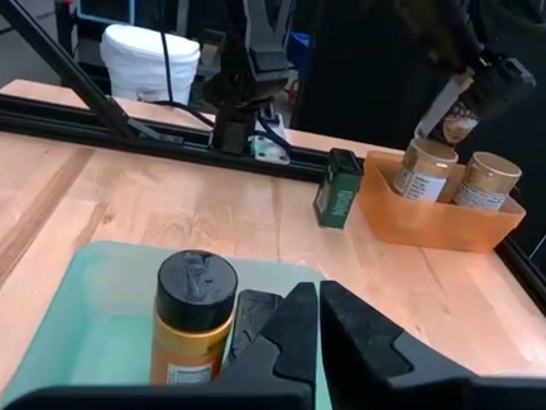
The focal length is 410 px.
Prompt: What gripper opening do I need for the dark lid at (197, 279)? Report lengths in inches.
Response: 1.6

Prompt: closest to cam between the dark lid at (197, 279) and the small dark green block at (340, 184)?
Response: dark lid

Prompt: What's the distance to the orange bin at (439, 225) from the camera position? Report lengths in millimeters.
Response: 486

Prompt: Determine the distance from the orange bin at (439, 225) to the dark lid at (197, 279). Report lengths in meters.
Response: 0.355

